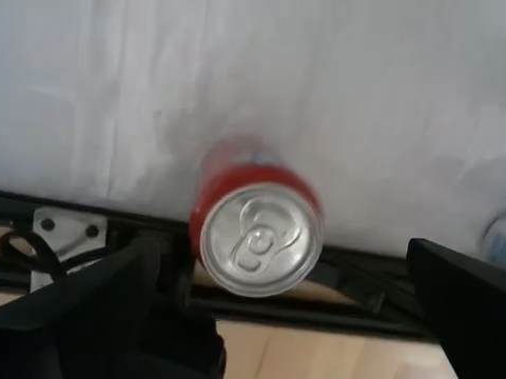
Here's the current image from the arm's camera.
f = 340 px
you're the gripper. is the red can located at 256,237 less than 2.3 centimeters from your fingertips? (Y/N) N
